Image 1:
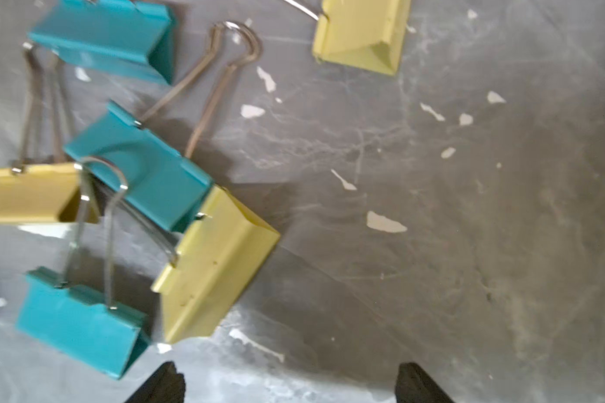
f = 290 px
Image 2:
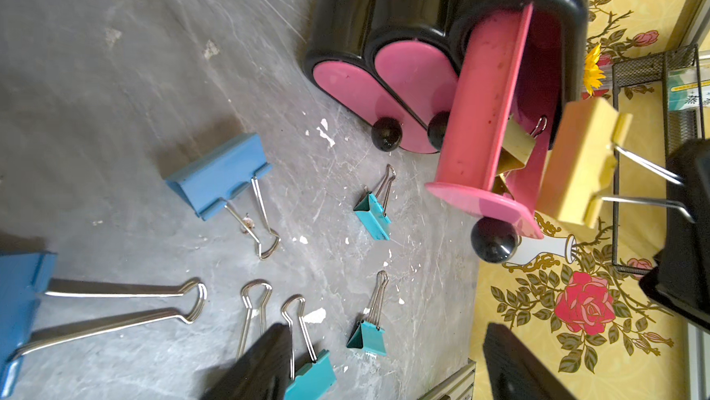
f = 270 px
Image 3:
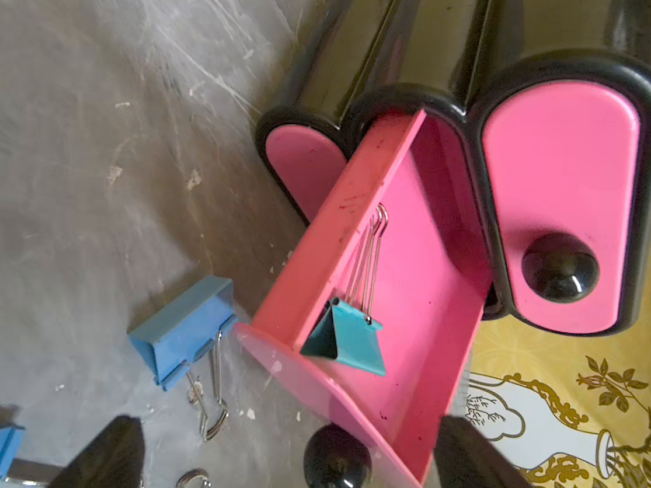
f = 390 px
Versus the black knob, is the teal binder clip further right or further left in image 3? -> left
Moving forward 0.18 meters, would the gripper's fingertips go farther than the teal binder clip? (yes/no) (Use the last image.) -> yes
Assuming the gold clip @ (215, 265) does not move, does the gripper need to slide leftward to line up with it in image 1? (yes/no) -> yes
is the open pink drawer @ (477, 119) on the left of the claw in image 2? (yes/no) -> no
